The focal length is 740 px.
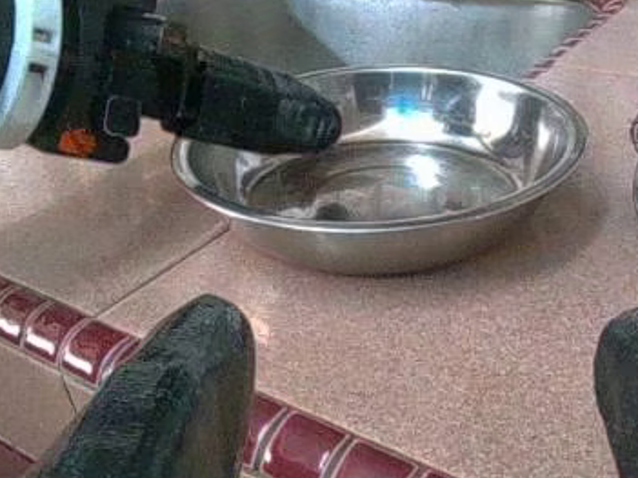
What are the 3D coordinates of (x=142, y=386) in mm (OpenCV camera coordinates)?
(-18, 15, 75)

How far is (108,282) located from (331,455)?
0.11 m

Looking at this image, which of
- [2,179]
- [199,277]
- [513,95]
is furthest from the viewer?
[2,179]

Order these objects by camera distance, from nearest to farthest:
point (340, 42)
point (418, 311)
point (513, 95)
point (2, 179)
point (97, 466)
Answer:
point (97, 466) → point (418, 311) → point (513, 95) → point (2, 179) → point (340, 42)

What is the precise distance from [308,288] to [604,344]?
0.14 meters

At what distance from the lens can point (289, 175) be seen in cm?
30.1

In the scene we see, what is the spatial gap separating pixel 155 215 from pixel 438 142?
120mm

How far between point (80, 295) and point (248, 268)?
2.18 inches

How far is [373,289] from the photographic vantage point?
9.15 inches

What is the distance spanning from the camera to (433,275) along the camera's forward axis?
0.773 ft

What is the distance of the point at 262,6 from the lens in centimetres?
72.4

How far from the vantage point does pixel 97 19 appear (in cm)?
21.8

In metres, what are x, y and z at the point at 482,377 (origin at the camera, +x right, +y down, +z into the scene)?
(0.044, 0.037, 0.191)

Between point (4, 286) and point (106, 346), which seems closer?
point (106, 346)

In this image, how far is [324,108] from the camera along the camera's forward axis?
0.924ft

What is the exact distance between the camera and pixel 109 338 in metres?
0.23

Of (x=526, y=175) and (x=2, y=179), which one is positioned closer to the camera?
(x=526, y=175)

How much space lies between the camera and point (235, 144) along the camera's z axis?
0.27 meters

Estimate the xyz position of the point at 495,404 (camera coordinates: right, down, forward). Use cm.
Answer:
(4.5, 4.2, 18.2)

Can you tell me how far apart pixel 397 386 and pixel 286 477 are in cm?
3.8

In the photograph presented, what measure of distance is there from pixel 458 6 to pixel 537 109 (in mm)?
359

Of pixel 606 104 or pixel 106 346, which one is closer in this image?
pixel 106 346

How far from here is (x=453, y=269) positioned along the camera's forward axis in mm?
237
